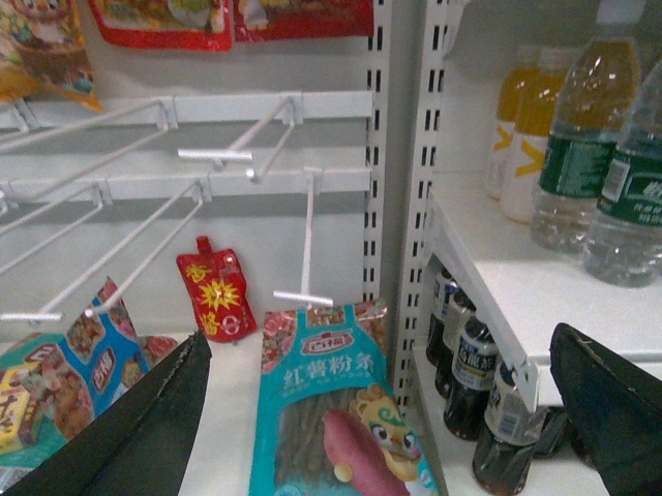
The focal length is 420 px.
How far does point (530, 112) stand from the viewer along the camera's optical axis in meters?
0.435

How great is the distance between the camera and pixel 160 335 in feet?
2.273

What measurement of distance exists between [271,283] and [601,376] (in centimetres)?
60.5

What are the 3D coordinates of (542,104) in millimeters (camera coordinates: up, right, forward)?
(155, 206, 423)

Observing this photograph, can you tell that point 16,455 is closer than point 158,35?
Yes

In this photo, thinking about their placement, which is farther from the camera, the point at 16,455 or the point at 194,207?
the point at 194,207

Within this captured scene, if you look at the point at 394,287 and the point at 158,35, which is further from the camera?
the point at 394,287

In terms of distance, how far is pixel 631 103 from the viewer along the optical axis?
0.330 m

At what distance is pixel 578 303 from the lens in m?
0.351

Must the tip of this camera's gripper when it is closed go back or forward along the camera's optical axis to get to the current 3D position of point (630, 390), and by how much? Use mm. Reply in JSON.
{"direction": "back", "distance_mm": 23}

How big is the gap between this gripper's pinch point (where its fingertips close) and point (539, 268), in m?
0.353

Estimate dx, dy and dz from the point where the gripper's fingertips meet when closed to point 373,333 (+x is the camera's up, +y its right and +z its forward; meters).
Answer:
(-0.094, 0.042, 0.532)

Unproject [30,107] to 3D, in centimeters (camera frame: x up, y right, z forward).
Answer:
(17.5, -36.4, 48.9)

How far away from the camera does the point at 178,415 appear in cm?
8.2

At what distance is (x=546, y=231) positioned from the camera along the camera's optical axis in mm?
427

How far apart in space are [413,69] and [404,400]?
23.30 inches

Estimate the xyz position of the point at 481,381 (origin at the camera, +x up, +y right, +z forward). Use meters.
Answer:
(-0.155, 0.173, 0.512)

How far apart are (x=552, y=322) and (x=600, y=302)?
0.058m

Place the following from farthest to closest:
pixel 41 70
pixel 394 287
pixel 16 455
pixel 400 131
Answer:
pixel 394 287 → pixel 400 131 → pixel 41 70 → pixel 16 455

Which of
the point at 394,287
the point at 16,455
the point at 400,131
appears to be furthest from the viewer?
the point at 394,287

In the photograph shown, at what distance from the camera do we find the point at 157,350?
62.0cm

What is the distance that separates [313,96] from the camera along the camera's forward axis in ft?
1.642

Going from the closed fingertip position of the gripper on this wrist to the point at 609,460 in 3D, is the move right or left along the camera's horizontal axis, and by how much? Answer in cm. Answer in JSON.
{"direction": "right", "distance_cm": 4.6}

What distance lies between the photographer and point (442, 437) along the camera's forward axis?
578mm

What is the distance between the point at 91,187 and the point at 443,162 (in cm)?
46.9

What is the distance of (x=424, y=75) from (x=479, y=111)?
0.088 m

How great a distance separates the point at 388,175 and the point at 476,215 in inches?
6.09
